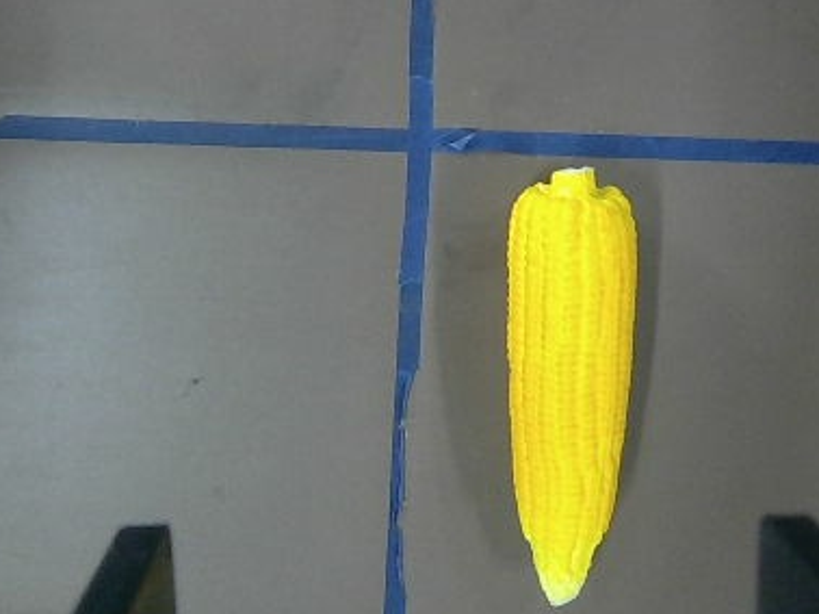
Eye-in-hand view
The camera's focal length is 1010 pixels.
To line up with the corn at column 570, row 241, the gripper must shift right.
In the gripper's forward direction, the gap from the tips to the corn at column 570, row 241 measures 228 millimetres.
